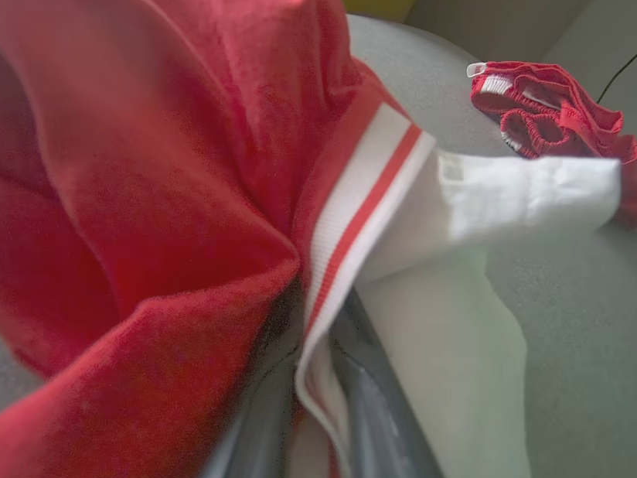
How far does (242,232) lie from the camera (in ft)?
0.283

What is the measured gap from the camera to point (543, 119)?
0.979 ft

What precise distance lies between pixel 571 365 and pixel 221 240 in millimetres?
198

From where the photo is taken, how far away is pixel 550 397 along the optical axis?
17.1 cm

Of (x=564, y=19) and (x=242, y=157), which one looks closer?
(x=242, y=157)

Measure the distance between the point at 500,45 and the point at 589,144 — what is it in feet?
1.359

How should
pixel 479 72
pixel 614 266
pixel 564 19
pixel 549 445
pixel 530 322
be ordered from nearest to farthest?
pixel 549 445, pixel 530 322, pixel 614 266, pixel 479 72, pixel 564 19

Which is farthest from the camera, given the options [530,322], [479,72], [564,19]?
[564,19]

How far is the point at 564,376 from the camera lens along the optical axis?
18.4 cm

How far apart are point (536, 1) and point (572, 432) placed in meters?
0.611

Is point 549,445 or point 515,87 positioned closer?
point 549,445

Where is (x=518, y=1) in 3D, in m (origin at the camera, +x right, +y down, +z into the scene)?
(0.294, -0.348, 0.559)

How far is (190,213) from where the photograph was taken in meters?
0.083

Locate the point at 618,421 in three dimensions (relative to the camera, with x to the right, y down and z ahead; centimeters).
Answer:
(15.5, 9.4, 18.6)

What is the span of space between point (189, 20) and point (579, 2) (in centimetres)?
72.3

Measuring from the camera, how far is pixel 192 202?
0.272 feet

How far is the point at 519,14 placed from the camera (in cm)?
56.6

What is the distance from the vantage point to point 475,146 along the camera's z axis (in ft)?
0.946

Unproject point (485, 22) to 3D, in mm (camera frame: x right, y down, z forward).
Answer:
(260, -337, 598)

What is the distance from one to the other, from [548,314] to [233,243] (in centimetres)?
19.4

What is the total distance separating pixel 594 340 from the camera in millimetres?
215

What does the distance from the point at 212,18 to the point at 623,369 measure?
0.271 metres

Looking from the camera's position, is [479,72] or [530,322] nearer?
[530,322]
